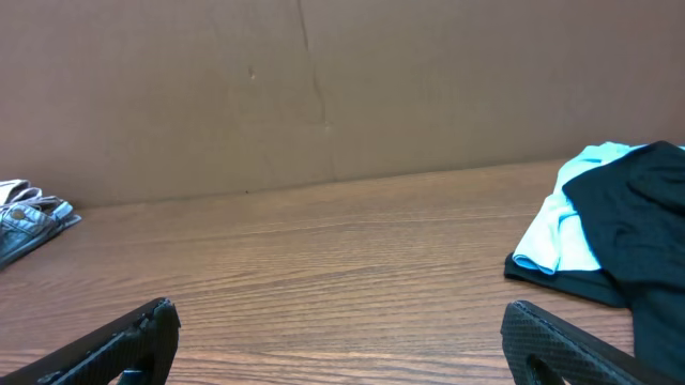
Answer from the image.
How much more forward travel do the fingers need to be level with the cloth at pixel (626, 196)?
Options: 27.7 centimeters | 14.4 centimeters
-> 27.7 centimeters
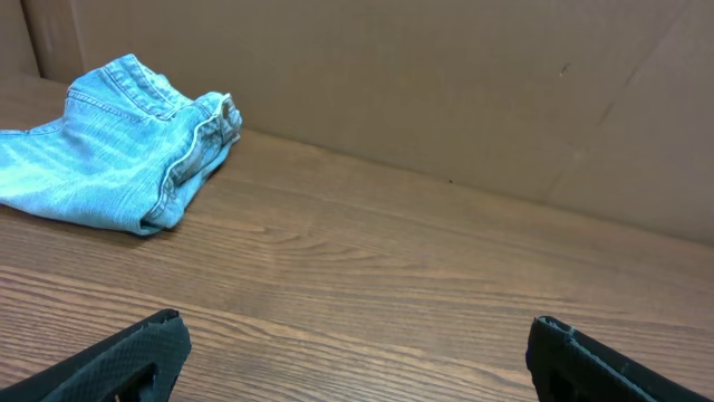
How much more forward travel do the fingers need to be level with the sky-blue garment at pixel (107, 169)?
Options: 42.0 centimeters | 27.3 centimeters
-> 27.3 centimeters
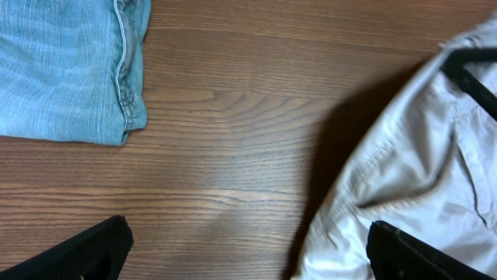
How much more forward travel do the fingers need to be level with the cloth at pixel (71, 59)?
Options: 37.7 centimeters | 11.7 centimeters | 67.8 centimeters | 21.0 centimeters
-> 21.0 centimeters
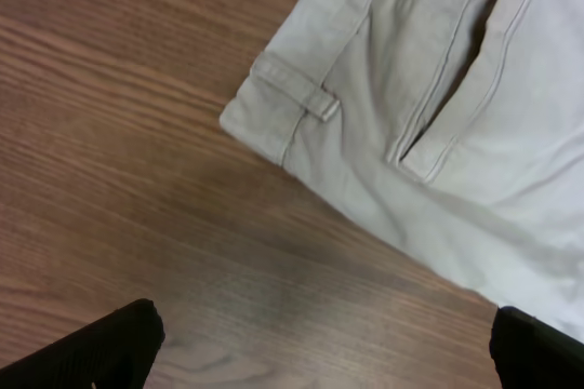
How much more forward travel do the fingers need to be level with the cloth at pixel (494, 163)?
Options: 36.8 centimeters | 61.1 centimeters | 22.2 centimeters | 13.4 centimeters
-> 13.4 centimeters
